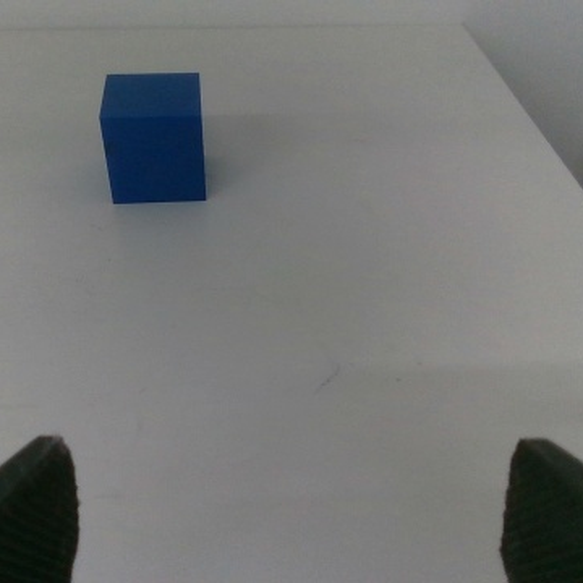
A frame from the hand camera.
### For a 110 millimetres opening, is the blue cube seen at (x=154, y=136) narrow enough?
Yes

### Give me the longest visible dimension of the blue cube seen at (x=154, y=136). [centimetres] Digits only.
7.1

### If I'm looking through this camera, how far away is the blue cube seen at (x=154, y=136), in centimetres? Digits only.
37.0

